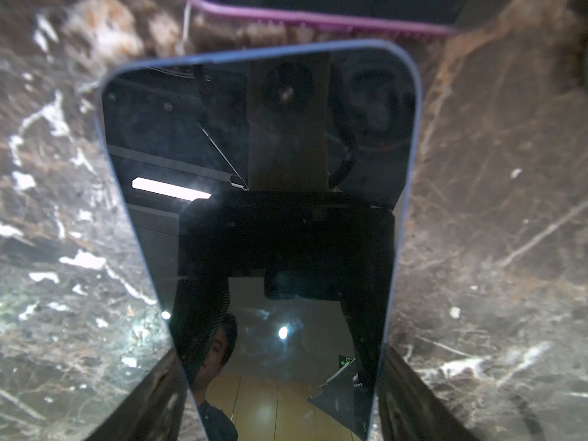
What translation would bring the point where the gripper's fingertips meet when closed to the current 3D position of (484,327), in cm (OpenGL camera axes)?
(7.9, 1.1, -0.4)

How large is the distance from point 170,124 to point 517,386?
0.554 feet

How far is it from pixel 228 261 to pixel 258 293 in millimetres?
15

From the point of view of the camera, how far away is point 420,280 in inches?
3.41

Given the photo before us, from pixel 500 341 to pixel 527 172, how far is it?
66 millimetres

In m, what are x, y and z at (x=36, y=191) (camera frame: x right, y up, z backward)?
(-0.071, 0.007, -0.064)

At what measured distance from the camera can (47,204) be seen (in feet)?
0.216

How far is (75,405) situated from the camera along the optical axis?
0.101 meters

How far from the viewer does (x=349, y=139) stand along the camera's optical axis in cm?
6.5

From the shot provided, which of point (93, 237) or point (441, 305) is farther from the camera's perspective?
point (441, 305)

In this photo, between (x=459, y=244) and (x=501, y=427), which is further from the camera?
(x=501, y=427)

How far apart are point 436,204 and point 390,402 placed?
0.054m

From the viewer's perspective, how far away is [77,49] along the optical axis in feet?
0.173

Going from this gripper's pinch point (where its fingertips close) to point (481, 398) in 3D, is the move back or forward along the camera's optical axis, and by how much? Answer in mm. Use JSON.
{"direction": "forward", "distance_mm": 23}

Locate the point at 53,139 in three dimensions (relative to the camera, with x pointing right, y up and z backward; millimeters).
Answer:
(-61, 19, -59)

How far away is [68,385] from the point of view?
95 millimetres

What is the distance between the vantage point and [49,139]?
0.059 meters

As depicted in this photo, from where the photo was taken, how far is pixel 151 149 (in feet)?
0.204

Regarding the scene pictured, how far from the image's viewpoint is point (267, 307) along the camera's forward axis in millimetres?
84

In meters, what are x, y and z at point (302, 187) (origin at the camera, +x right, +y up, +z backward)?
(0.002, 0.009, -0.070)

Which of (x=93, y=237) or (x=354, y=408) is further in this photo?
(x=354, y=408)

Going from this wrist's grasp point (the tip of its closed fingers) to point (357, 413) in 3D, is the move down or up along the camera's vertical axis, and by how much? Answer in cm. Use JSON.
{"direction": "down", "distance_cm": 2.9}

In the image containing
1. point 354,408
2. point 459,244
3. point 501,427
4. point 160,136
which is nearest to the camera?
point 160,136

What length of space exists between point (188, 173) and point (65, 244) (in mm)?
45

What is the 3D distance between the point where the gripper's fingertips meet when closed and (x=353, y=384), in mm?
33

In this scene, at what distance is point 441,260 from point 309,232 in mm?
46

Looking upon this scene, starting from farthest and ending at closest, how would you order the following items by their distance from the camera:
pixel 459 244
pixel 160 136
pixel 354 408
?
pixel 354 408, pixel 459 244, pixel 160 136
